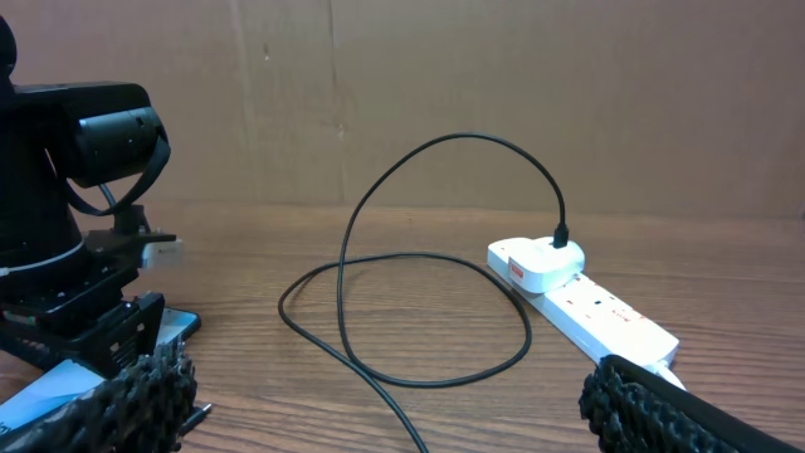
Question: If the image were rotated 180 degrees, which side would the phone be on, left or right?
Answer: right

Question: Would tapping the white elongated power strip from the right move it closer to the middle of the image?
Answer: yes

Question: If you trim the photo inward from its left edge, which gets cut off first, the white elongated power strip or the phone?
Answer: the phone

